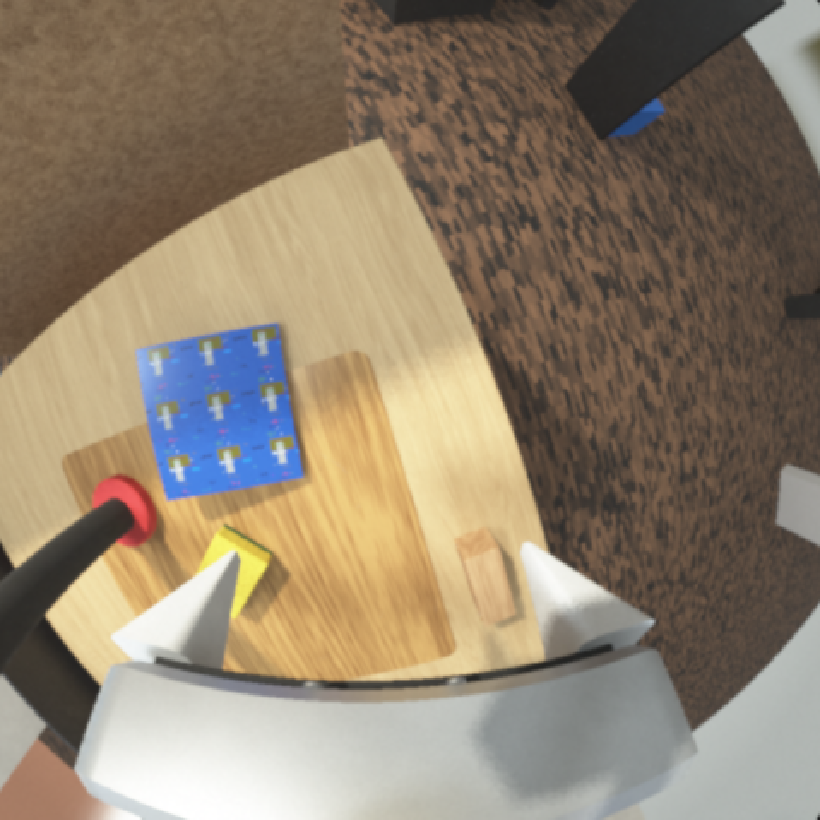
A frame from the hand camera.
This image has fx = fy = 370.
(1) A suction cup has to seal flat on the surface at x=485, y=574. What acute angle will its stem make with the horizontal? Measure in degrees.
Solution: 90 deg
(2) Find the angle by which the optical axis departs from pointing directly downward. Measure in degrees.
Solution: 11 deg
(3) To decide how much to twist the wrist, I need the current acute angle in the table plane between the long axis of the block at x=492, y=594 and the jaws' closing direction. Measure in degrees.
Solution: 71 deg
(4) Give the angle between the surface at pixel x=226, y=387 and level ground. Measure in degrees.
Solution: 13 deg
